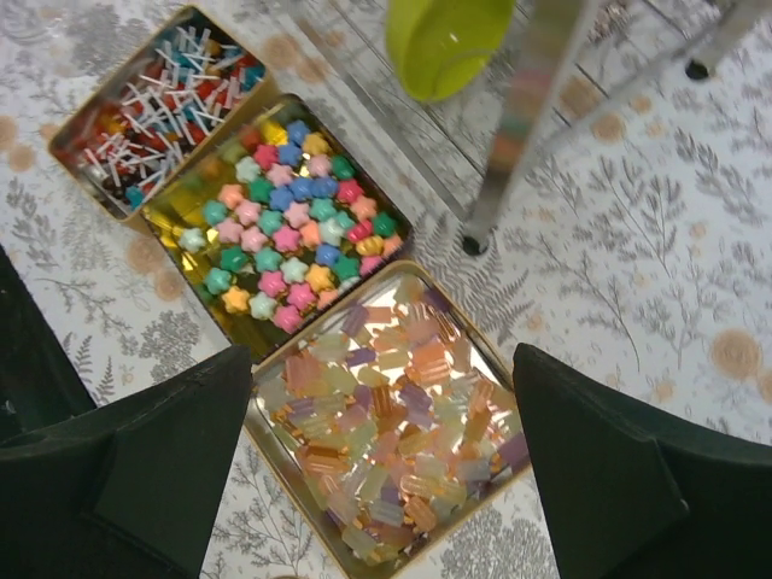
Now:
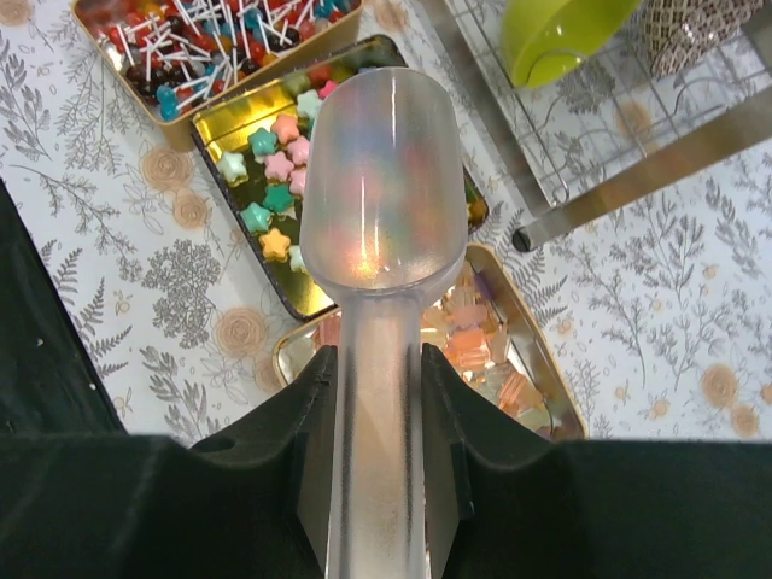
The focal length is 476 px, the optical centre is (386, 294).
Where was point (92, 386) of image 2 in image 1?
hidden
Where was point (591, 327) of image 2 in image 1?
[565, 317]
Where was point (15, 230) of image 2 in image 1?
[43, 331]
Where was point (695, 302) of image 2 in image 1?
[685, 267]
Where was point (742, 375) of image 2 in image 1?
[764, 337]
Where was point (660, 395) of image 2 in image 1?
[661, 375]
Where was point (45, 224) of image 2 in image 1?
[63, 321]
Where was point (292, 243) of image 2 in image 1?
[251, 295]
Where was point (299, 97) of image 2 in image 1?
[237, 165]
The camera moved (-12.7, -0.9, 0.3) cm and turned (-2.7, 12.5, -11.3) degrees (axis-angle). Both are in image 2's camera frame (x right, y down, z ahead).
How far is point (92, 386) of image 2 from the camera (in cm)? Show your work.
Match in image 1: hidden, so can't triangulate
Depth: about 35.7 cm
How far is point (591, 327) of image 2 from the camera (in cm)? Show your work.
Match in image 1: (565, 317)
Lens distortion: small
With the camera's turn undone = (565, 317) rotated by (2.7, -12.5, 11.3) degrees = (449, 317)
Disparity in x = 449 - 591 = -142 px
Pixels from centre = 449 - 386 = 63 px
Depth = (focal length * move right - pixels from centre * move ahead) / disparity = (476 * (-12.7) - 63 * 0.3) / (-142) = (-6045.2 - 18.9) / (-142) = -6064.1 / (-142) = 42.7 cm
